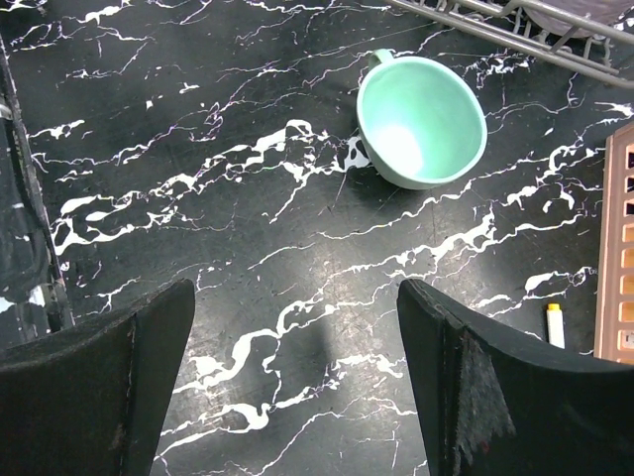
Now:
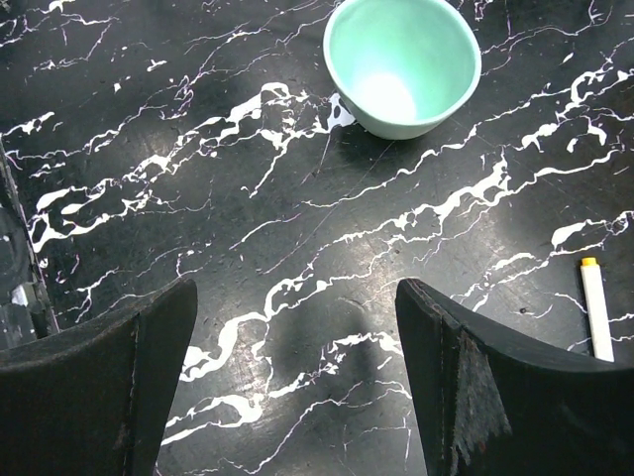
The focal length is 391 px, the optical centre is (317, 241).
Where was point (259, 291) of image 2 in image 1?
[272, 309]
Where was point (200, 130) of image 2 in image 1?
[227, 155]
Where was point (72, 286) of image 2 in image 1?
[93, 290]
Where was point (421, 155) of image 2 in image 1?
[423, 201]
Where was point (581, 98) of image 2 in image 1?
[556, 167]
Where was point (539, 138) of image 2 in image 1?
[521, 197]
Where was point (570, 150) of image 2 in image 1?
[545, 210]
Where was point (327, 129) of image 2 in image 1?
[343, 168]
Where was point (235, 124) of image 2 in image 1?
[260, 154]
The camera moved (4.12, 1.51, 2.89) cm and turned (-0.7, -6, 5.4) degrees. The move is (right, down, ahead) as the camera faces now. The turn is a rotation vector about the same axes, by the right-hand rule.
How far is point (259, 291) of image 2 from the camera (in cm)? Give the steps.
Match in image 1: (272, 309)
Lens distortion: small
With the camera's turn undone = (272, 309) rotated by (0.7, 6, -5.4) degrees = (319, 306)
Parallax in x = 319 − 259 = 60 px
Pixels from centre = 319 − 317 = 2 px
Depth = (focal length × move right − pixels from centre × move ahead) / parallax = (391 × 4.12 − 2 × 2.89) / 60 = (1610.92 − 5.78) / 60 = 1605.14 / 60 = 26.8 cm
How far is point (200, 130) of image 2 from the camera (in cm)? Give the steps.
Match in image 1: (227, 155)
Lens distortion: small
With the camera's turn undone = (227, 155) rotated by (0.7, 6, -5.4) degrees = (261, 159)
Parallax in x = 261 − 200 = 61 px
Pixels from centre = 261 − 317 = -56 px
Depth = (focal length × move right − pixels from centre × move ahead) / parallax = (391 × 4.12 − (-56) × 2.89) / 61 = (1610.92 − (-161.84)) / 61 = 1772.76 / 61 = 29.1 cm
